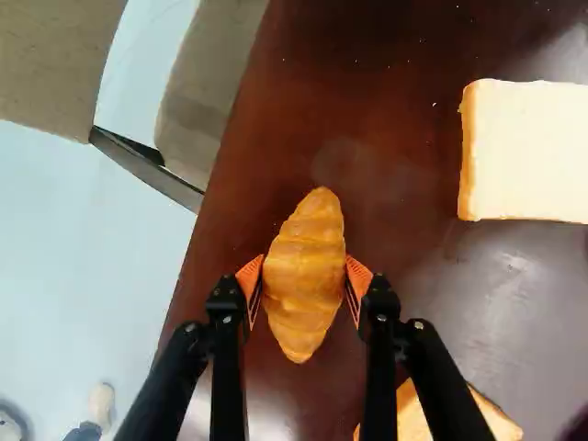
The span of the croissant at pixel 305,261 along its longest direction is 5 in.
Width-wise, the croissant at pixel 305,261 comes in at 2 in.
